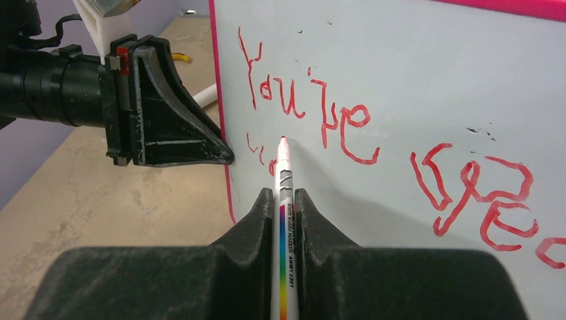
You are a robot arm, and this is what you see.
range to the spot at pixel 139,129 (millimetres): 240
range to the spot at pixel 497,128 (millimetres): 107
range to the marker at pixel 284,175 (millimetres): 154
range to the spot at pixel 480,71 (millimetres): 105
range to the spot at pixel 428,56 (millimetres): 117
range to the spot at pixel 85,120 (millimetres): 236
